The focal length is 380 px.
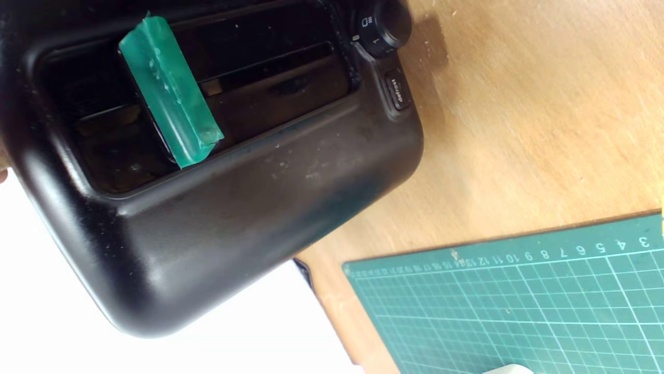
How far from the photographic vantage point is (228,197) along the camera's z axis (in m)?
0.208

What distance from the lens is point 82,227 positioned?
0.177 m

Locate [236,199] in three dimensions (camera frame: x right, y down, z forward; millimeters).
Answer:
(-46, 2, 210)

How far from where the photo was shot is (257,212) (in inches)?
8.54

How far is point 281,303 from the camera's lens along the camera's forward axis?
0.638 m

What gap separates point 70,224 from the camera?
176mm

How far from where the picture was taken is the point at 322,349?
63.5 centimetres

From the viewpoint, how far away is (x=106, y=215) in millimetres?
179

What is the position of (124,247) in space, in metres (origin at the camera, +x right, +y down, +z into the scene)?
(-0.092, 0.024, 0.182)

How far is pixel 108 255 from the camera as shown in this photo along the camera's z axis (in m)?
0.182

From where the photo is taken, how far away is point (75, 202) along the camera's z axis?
0.569 ft
